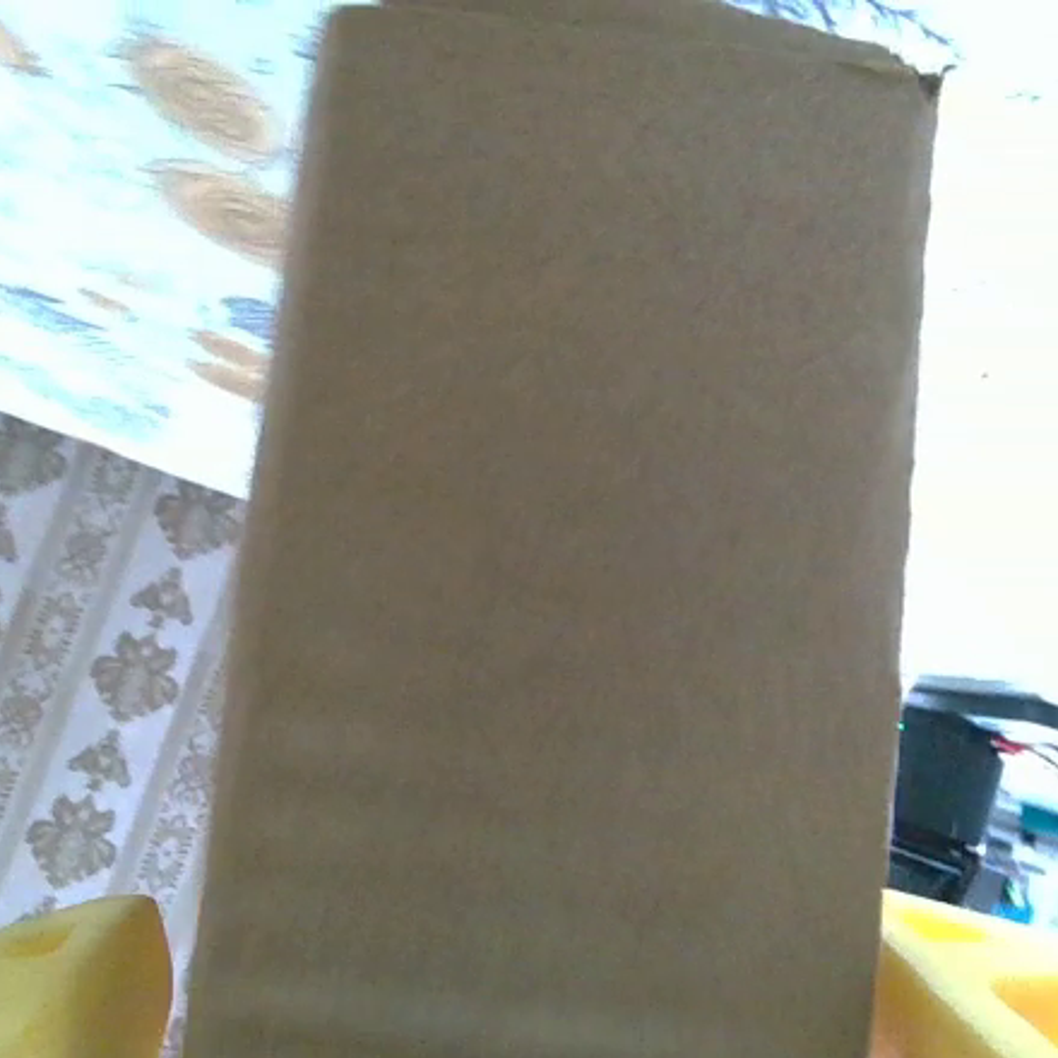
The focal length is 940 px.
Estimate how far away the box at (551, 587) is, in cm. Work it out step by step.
Physical size ≈ 4.7 cm
Edges: (240, 558), (901, 620)
Size in pixels = √((901 − 240)² + (620 − 558)²) = 664 px
Distance from the camera = focal length × physical size / size in pixels = 940 × 4.7 / 664 = 6.7 cm
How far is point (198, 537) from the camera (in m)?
0.75
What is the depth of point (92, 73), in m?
0.15
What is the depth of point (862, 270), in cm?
6.7
